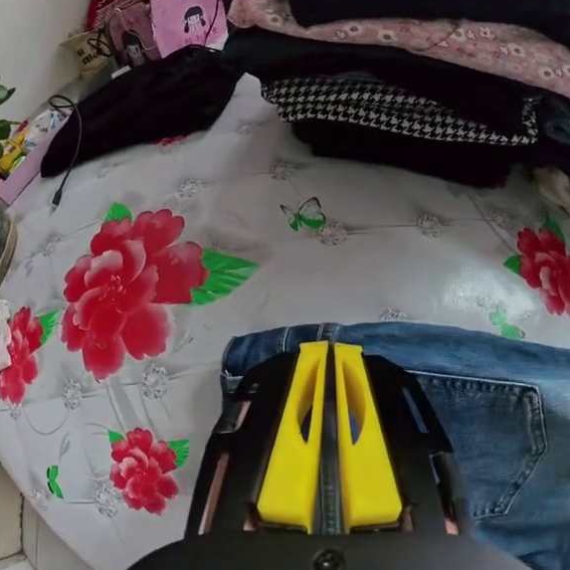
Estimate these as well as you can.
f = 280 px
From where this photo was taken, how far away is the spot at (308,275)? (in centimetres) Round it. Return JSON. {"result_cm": 26}
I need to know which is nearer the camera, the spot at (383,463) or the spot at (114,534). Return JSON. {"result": "spot at (383,463)"}
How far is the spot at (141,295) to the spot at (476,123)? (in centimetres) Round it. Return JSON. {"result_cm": 36}
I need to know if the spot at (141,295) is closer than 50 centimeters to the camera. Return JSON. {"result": true}
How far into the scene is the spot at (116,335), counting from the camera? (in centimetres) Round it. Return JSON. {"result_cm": 25}
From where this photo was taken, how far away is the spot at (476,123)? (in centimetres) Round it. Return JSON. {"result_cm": 20}
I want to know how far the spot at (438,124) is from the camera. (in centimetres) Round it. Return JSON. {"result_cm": 22}
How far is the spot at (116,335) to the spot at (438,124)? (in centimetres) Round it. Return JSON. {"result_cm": 37}
